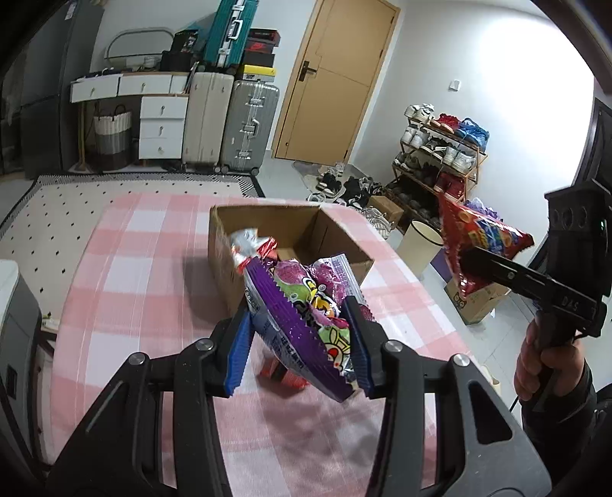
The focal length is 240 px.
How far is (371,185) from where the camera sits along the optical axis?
9.060 ft

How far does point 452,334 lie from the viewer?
1.514 ft

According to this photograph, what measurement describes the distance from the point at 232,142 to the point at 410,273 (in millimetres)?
1809

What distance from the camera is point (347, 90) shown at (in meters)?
2.767

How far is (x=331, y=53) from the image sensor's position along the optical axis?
2299mm

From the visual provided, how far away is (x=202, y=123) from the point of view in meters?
1.677

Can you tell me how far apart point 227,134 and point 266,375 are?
1972 mm

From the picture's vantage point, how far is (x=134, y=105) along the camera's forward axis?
1.456 metres

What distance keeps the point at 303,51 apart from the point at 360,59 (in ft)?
2.912

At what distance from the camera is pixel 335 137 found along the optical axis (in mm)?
3225

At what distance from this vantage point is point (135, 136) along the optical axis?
163.7cm

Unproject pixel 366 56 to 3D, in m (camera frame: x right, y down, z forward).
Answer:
(0.937, -2.656, 2.455)

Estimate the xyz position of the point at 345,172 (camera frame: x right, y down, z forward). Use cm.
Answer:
(66.9, -103.8, 329.9)

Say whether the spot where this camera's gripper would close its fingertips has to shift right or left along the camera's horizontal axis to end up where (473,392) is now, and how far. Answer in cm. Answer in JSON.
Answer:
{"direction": "right", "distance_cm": 5.5}

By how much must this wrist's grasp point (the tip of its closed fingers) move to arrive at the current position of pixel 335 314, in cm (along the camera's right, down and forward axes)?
(1.7, -0.1, -2.4)

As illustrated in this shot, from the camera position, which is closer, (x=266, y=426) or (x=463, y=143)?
(x=266, y=426)

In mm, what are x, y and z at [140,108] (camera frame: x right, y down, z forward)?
(-1455, -1228, 1499)

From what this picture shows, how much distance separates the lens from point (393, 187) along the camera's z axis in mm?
2533

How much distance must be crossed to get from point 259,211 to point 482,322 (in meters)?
2.233

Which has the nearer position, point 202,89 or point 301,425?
point 301,425

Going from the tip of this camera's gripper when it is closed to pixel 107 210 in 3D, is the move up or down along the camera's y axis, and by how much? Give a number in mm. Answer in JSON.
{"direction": "up", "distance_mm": 121}

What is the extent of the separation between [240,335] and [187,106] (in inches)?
81.56

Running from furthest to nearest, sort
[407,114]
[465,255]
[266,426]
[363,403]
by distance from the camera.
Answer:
[407,114] > [363,403] > [266,426] > [465,255]

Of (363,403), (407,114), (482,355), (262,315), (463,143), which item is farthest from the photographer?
(407,114)

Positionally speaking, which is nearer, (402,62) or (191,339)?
(191,339)

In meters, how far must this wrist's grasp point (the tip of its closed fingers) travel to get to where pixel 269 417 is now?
0.207

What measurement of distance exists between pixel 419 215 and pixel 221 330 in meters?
2.385
